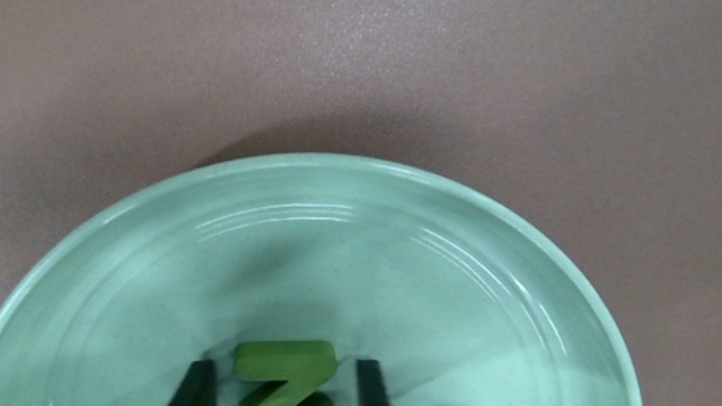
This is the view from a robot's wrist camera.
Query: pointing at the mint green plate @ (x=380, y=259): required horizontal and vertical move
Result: Right by 1.2 inches, up by 1.7 inches
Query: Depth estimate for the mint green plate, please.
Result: 5.9 inches
